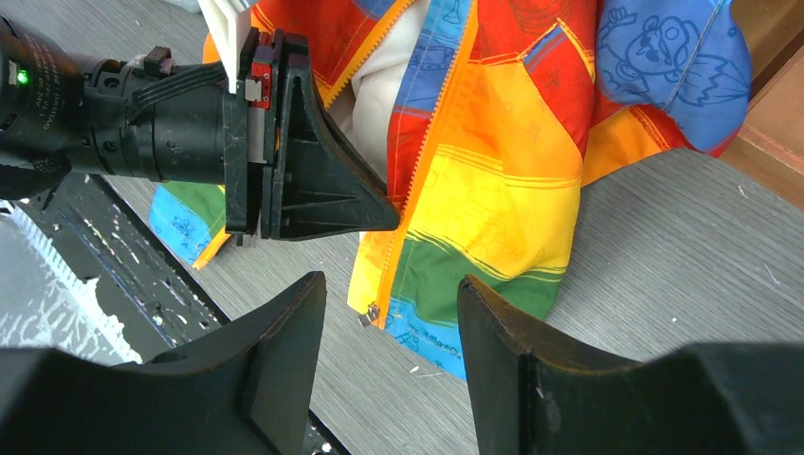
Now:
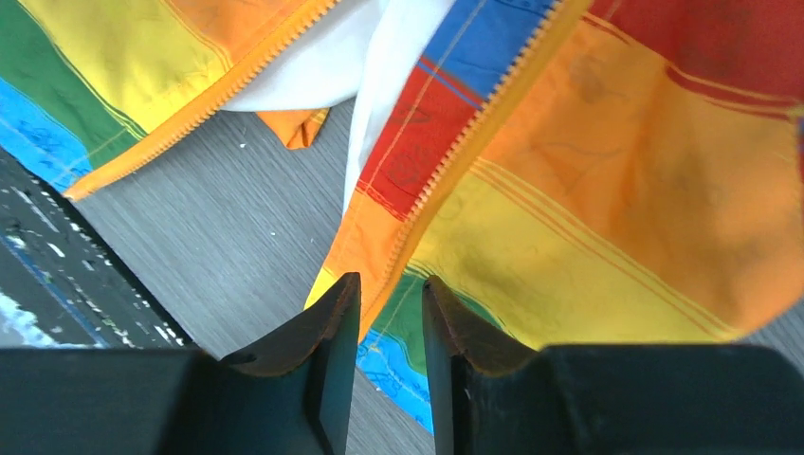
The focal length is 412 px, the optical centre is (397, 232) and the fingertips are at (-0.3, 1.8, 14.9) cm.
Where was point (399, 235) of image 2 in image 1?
[402, 211]
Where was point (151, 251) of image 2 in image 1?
[243, 300]
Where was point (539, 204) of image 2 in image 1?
[479, 160]
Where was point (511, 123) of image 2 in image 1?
[449, 121]
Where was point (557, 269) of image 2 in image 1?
[499, 194]
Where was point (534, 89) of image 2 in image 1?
[456, 100]
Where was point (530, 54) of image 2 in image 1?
[447, 85]
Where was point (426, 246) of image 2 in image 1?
[419, 211]
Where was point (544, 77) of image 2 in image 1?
[459, 93]
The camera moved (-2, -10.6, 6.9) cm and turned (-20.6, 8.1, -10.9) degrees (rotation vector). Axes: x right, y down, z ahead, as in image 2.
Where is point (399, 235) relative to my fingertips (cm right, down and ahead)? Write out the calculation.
Same point in image 1: (402, 211)
Lens distortion: small
With the camera's turn undone = (402, 211) rotated by (20.6, -8.1, 10.9) degrees = (360, 48)
Shift in y = 48 − 235 = -187 px
Pixels from centre = 48 − 232 = -184 px
Depth = (focal length × move down − pixels from centre × move ahead) ÷ shift = (412 × (-10.6) − (-184) × 6.9) ÷ (-187) = (-4367.2 − (-1269.6)) ÷ (-187) = -3097.6 ÷ (-187) = 16.6 cm
Right of the camera = (x − centre x) × depth ÷ focal length = (399 − 397) × 16.6 ÷ 412 = 0.1 cm
Down from the camera = (y − centre y) × depth ÷ focal length = (235 − 232) × 16.6 ÷ 412 = 0.1 cm
Offset = (right, down, depth) − fingertips = (0.1, 0.1, 16.6) − (-0.3, 1.8, 14.9) = (0.4, -1.7, 1.7) cm
Is that point where the fingertips would close? no
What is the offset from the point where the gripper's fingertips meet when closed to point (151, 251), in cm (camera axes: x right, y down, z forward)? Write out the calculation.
Same point in image 1: (243, 300)
Lens distortion: small
With the camera's turn undone = (243, 300) rotated by (20.6, -8.1, 10.9) degrees = (172, 111)
Shift in y = 111 − 251 = -140 px
Pixels from centre = 111 − 232 = -121 px
Depth = (focal length × move down − pixels from centre × move ahead) ÷ shift = (412 × (-10.6) − (-121) × 6.9) ÷ (-140) = (-4367.2 − (-834.9)) ÷ (-140) = -3532.3 ÷ (-140) = 25.2 cm
Right of the camera ≈ -15.2 cm
Down from the camera ≈ 1.2 cm
Offset = (right, down, depth) − fingertips = (-15.2, 1.2, 25.2) − (-0.3, 1.8, 14.9) = (-14.9, -0.6, 10.3) cm
Is that point where the fingertips would close? no
